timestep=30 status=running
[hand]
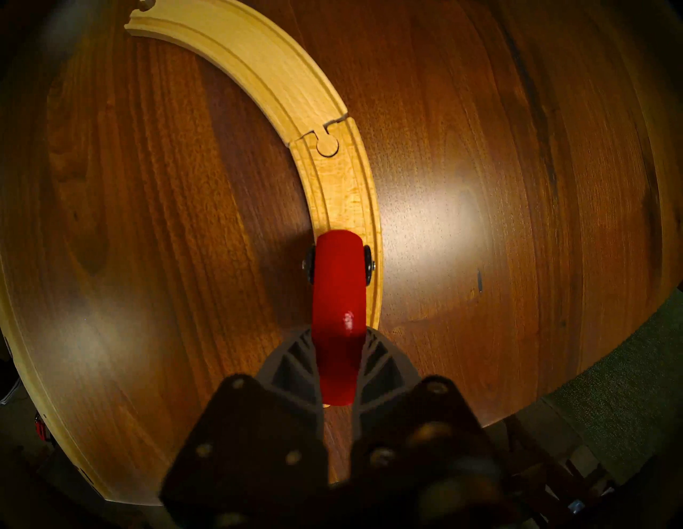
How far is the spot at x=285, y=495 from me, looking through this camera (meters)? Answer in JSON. {"answer_m": 0.043}
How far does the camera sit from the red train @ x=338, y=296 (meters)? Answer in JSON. {"answer_m": 0.108}
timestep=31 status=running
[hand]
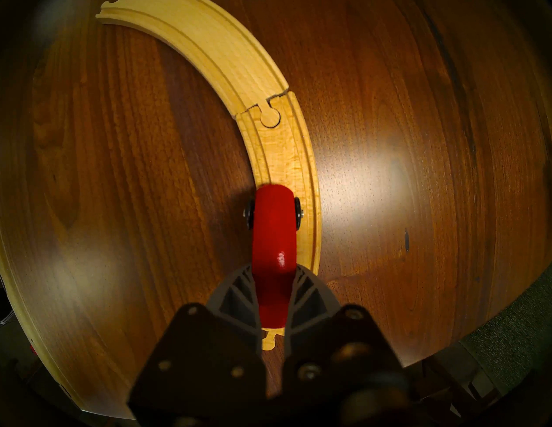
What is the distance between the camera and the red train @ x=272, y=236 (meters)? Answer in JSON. {"answer_m": 0.108}
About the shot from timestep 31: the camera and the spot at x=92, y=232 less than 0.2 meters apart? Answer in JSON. {"answer": true}
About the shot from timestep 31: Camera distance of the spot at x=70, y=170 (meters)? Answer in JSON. {"answer_m": 0.132}
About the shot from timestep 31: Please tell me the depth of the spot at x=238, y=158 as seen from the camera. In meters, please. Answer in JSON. {"answer_m": 0.141}
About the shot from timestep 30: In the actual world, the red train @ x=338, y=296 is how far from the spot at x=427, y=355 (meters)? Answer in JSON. {"answer_m": 0.111}
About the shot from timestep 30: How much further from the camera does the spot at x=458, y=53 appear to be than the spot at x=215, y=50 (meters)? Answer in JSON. {"answer_m": 0.023}
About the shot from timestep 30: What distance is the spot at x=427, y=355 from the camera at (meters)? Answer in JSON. {"answer_m": 0.181}
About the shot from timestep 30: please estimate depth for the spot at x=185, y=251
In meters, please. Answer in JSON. {"answer_m": 0.153}
